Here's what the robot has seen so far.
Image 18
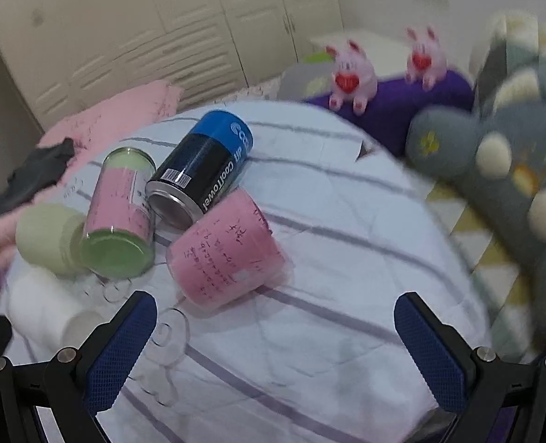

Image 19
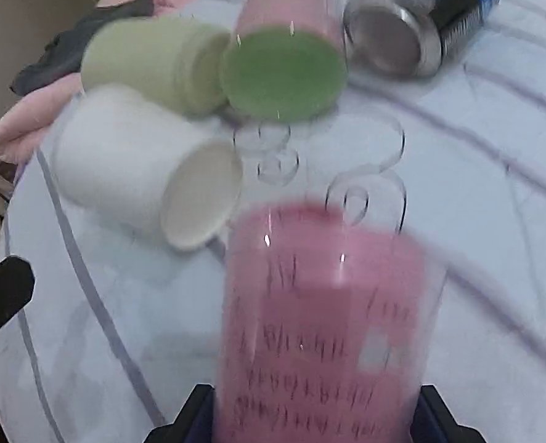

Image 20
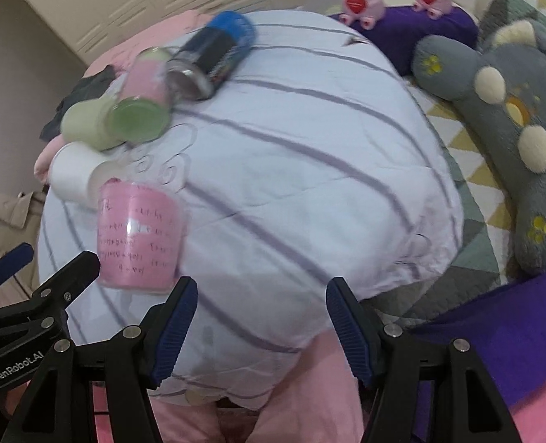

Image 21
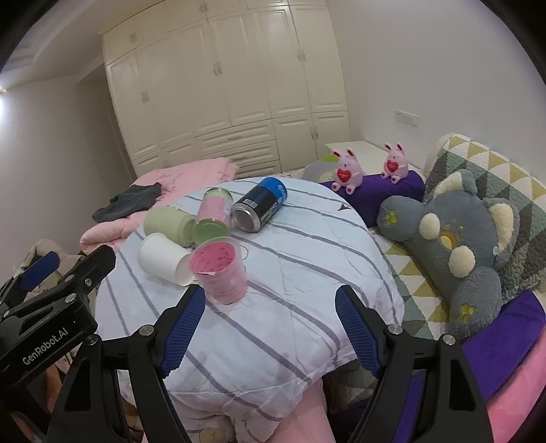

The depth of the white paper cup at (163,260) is twenty-seven centimetres.
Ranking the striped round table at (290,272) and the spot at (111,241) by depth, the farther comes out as the spot at (111,241).
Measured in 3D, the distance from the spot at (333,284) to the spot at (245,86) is one hundred ninety-five centimetres.
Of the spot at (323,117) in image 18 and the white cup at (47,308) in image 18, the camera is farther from the spot at (323,117) in image 18.
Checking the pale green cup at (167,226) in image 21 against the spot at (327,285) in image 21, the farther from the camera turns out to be the pale green cup at (167,226) in image 21.
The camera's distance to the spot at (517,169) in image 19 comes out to fifteen centimetres.
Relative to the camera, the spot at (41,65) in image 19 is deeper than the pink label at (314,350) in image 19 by eighty-four centimetres.
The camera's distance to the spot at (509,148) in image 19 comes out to sixteen centimetres.
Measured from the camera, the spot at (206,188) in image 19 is sixteen centimetres away.
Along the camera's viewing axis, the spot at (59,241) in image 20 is twenty-four centimetres out.
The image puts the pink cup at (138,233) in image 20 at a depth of fourteen centimetres.
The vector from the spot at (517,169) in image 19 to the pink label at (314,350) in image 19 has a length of thirteen centimetres.
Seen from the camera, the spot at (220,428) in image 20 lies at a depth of twenty-eight centimetres.
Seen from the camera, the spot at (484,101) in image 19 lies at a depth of eighteen centimetres.
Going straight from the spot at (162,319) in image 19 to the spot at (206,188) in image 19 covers six centimetres.
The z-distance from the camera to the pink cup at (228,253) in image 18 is sixteen centimetres.
